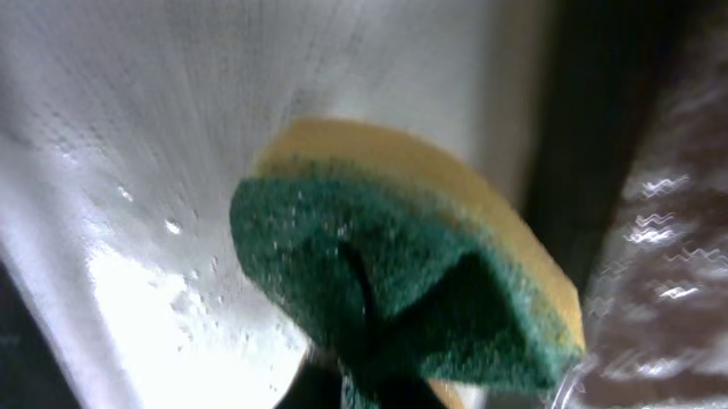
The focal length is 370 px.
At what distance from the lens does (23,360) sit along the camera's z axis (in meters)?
0.134

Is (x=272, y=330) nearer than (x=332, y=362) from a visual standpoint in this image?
No

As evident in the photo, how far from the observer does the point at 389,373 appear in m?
0.065

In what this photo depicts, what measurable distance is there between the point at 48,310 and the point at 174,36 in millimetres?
115

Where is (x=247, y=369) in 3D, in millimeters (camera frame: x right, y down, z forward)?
(-53, 73, 164)

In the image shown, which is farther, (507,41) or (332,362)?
(507,41)

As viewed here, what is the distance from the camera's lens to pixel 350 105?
0.388 feet

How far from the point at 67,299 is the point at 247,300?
0.067m

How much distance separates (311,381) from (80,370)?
14.9cm

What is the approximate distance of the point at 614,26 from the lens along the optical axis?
11.4 cm

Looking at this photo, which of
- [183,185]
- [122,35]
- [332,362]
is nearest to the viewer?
[332,362]

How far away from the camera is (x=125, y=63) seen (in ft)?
0.354

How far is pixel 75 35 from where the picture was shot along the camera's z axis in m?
0.104

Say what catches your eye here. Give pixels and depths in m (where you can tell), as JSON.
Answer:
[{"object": "sponge", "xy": [397, 273]}, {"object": "grey tray", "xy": [138, 135], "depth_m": 0.117}]

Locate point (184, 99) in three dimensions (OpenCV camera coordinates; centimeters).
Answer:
(-5.6, -3.3, 11.4)

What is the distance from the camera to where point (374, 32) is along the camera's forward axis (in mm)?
110

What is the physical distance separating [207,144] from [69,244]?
2.56 inches

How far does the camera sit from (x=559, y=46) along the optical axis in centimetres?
11.5
